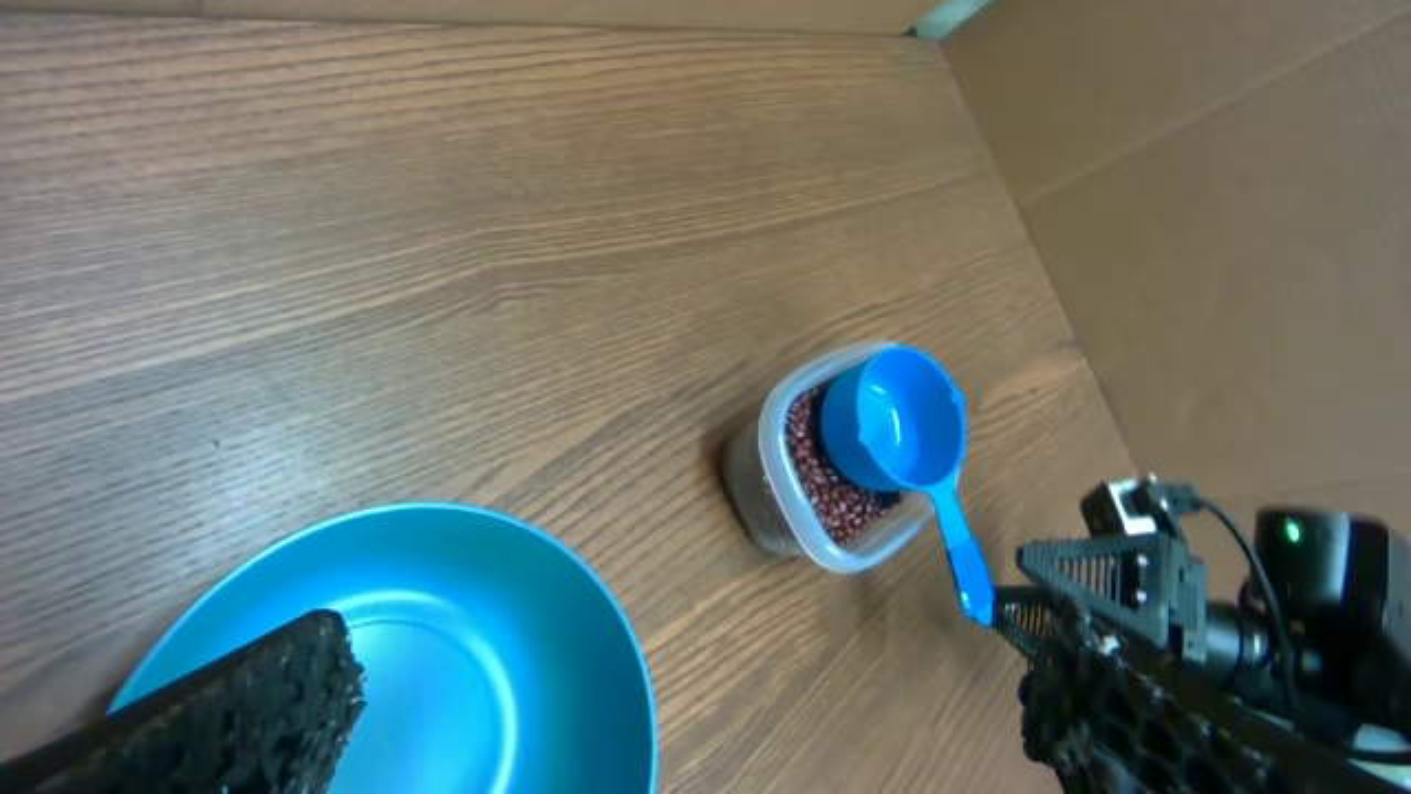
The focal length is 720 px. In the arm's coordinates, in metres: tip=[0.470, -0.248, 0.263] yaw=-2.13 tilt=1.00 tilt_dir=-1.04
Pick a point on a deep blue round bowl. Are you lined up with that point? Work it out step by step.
Deep blue round bowl: at (512, 709)
Going straight down, the gripper lands at: (322, 671)
Error right in the image ≈ 0.067 m
Error up in the image ≈ -0.013 m
Image right, in the arm's axes = (cos(yaw), sin(yaw)) = (cos(-2.13), sin(-2.13)) = (-0.531, -0.848)
Image up, in the arm's axes = (-sin(yaw), cos(yaw)) = (0.848, -0.531)
Move = error right × image right + error up × image up = 0.067 × (-0.531, -0.848) + (-0.013) × (0.848, -0.531) = (-0.047, -0.050) m
Target = tip + move = (0.470, -0.248) + (-0.047, -0.050) = (0.423, -0.298) m
Distance to move = √((-0.047)² + (-0.050)²) = 0.069 m
Lined up (within 0.02 m)? 0.069 ≥ 0.02, so no
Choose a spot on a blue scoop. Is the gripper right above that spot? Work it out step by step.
Blue scoop: at (894, 400)
Going straight down, the gripper lands at: (322, 671)
Error right in the image ≈ 0.291 m
Error up in the image ≈ 0.169 m
Image right, in the arm's axes = (cos(yaw), sin(yaw)) = (cos(-2.13), sin(-2.13)) = (-0.531, -0.848)
Image up, in the arm's axes = (-sin(yaw), cos(yaw)) = (0.848, -0.531)
Move = error right × image right + error up × image up = 0.291 × (-0.531, -0.848) + 0.169 × (0.848, -0.531) = (-0.011, -0.337) m
Target = tip + move = (0.470, -0.248) + (-0.011, -0.337) = (0.459, -0.585) m
Distance to move = √((-0.011)² + (-0.337)²) = 0.337 m
Lined up (within 0.02 m)? 0.337 ≥ 0.02, so no
